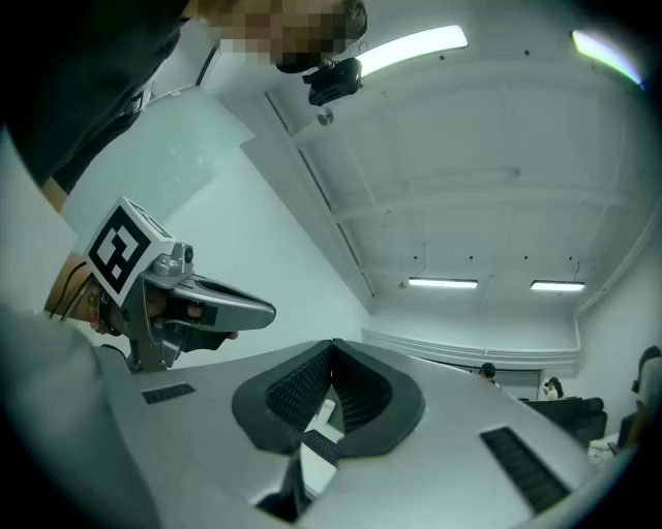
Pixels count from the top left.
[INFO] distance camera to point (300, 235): 2.28 m
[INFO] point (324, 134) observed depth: 1.95 m
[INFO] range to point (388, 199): 2.25 m
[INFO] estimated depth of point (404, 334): 3.18 m
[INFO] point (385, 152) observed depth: 1.83 m
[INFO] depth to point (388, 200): 2.23 m
